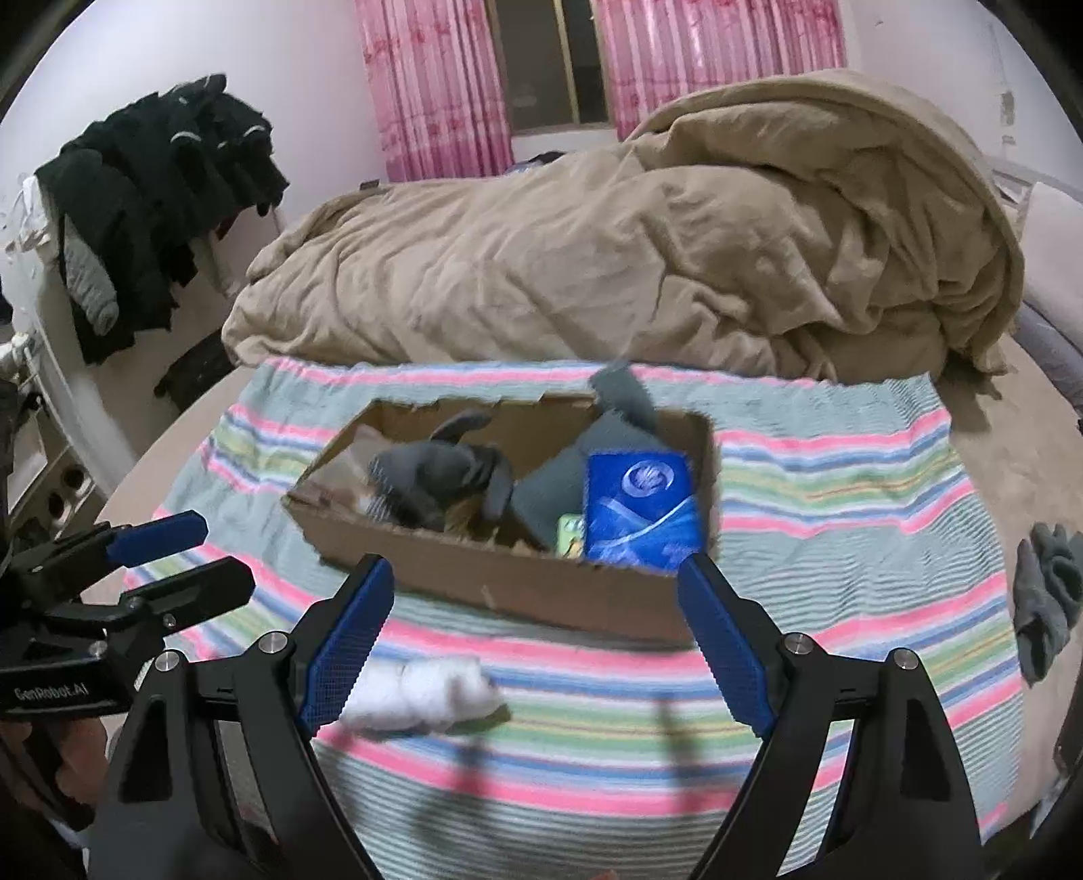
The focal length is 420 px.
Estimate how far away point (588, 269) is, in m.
0.376
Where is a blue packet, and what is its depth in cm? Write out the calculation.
Pixel: (641, 512)
Opposite edges: (585, 511), (698, 511)
Size in pixels = 698 - 585 = 113 px
Real size ≈ 5.7 cm
Depth = focal length * real size / size in pixels = 420 * 5.7 / 113 = 21.2 cm
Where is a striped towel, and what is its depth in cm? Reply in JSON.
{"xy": [859, 530], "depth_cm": 23.3}
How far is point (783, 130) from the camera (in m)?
0.256
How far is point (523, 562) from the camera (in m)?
0.179
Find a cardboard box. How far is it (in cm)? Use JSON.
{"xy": [501, 575], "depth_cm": 19.3}
